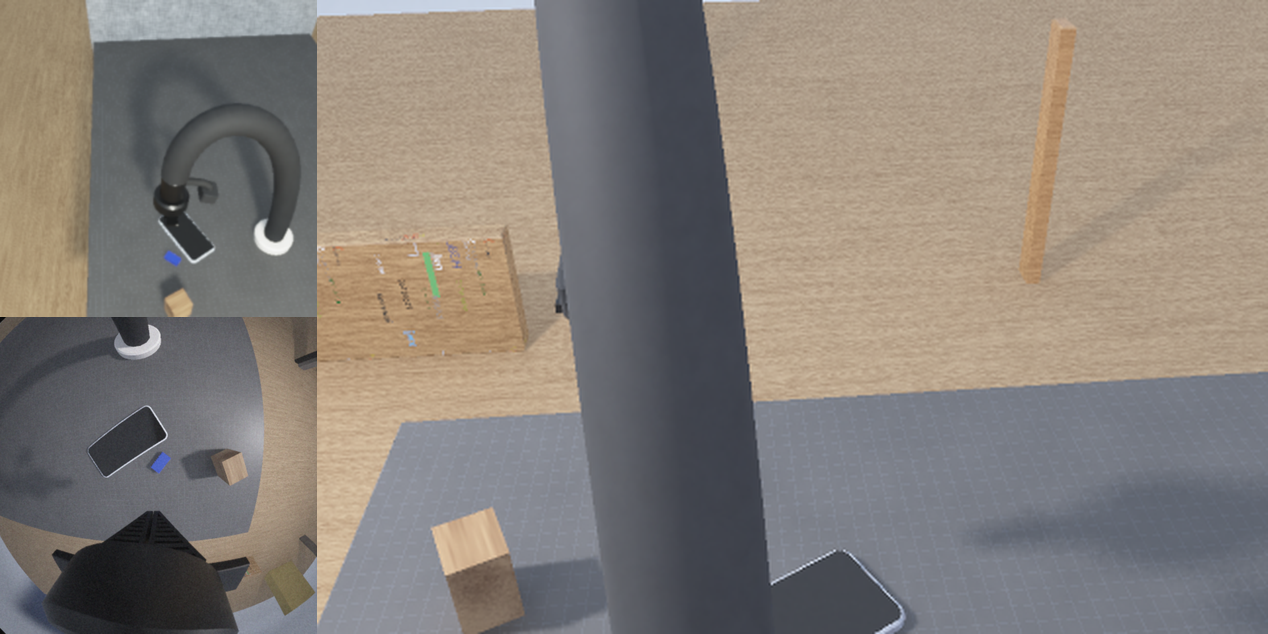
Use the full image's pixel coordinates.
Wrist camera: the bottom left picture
[request] ok so the spot at pixel <300, 478> and the block seen at <160, 462>, which one is further away from the camera in this shot
[reply] The spot at pixel <300, 478>
[request] I want to know how far the phone seen at <127, 441> is from the block seen at <160, 462>. (in centimeters)
[reply] 7.1 cm
[request] Give me the depth of the phone seen at <127, 441>. (in centimeters)
[reply] 24.0 cm
[request] What's the depth to the spot at pixel <258, 499> (centimeters)?
[reply] 114.1 cm
[request] The spot at pixel <185, 459> is how far from the spot at pixel <187, 446> (centimeters)?
[reply] 2.5 cm
[request] Estimate depth: the spot at pixel <179, 377>. (in centimeters)
[reply] 21.1 cm
[request] Check: the spot at pixel <185, 459> nearer than 44 cm to camera? Answer yes or no.
[reply] Yes
